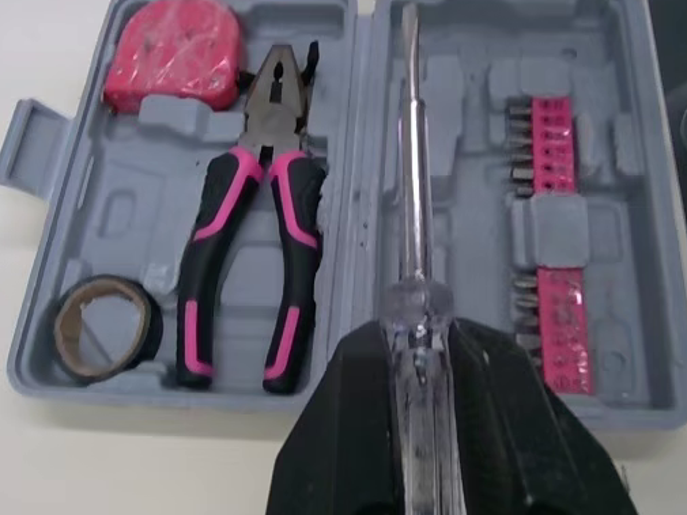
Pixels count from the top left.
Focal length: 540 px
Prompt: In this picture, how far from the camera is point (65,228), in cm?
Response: 22.9 cm

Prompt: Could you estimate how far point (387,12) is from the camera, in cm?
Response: 25.4 cm

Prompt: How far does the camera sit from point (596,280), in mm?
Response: 206 mm

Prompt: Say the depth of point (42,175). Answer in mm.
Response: 236 mm

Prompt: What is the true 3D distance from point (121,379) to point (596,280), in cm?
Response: 18.7 cm

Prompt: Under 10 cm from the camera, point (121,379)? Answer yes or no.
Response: no

